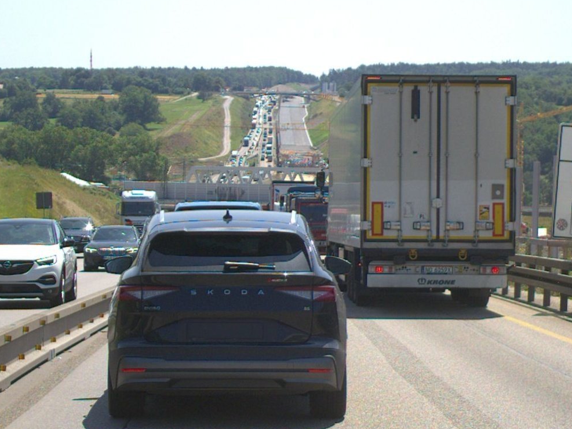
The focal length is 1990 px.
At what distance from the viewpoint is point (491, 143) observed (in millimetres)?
32951

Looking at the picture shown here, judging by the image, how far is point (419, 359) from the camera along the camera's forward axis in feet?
72.5

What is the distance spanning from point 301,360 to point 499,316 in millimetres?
18041

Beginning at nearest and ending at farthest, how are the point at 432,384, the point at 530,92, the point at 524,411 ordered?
the point at 524,411 < the point at 432,384 < the point at 530,92

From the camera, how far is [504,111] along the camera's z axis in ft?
108

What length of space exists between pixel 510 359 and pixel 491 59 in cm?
1144

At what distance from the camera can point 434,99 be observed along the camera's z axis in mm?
32961

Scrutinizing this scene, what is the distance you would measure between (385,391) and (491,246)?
1530cm

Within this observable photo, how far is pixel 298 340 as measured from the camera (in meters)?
14.1

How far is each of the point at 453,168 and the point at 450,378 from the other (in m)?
13.7

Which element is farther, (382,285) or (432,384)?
(382,285)

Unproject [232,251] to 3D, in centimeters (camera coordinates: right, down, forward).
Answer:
(-39, 27, 1419)

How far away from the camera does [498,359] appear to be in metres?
22.2

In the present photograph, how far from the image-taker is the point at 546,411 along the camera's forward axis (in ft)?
53.5

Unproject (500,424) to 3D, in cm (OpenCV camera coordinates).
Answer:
(163, 159, 1514)

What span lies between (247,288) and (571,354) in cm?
1031

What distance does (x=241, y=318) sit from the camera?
46.0ft

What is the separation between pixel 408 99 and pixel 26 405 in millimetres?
17520

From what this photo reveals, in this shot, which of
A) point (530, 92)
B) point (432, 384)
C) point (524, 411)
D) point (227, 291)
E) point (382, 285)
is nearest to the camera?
point (227, 291)

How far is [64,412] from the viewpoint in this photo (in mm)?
15716

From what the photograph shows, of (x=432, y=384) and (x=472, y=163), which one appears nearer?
(x=432, y=384)

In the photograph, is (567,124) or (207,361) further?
(567,124)

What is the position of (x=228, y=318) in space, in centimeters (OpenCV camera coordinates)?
(-41, 73, 1400)
